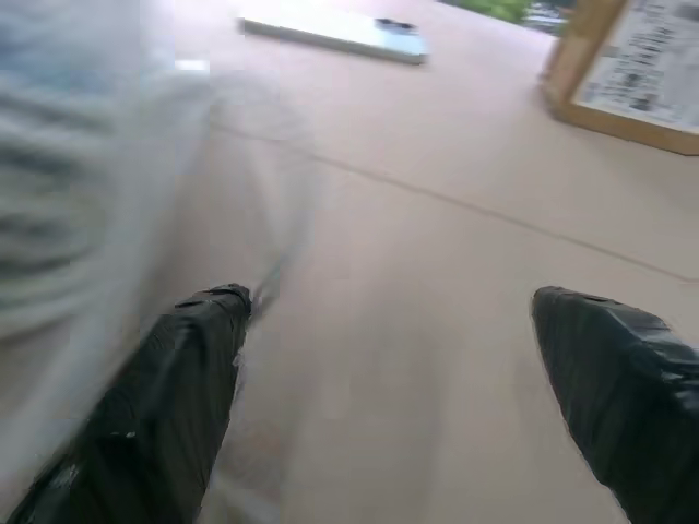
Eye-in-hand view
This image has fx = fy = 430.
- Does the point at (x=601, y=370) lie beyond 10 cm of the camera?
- No
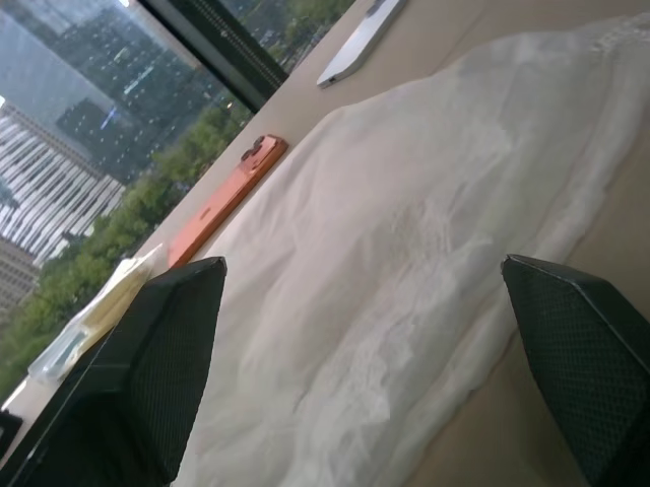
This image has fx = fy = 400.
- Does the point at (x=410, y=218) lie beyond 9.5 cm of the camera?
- Yes
